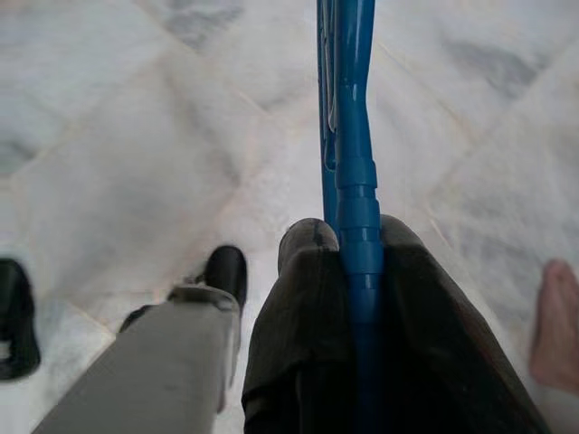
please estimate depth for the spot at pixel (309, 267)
Approximately 0.069 m.
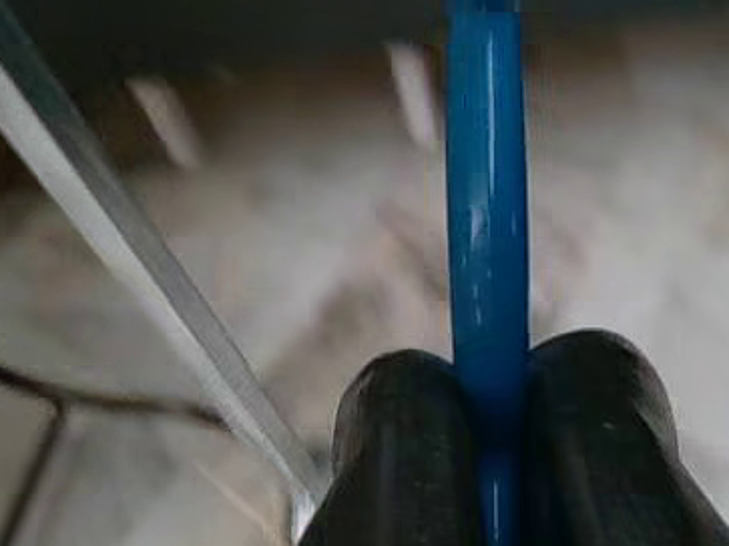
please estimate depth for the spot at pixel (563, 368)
Approximately 0.084 m.
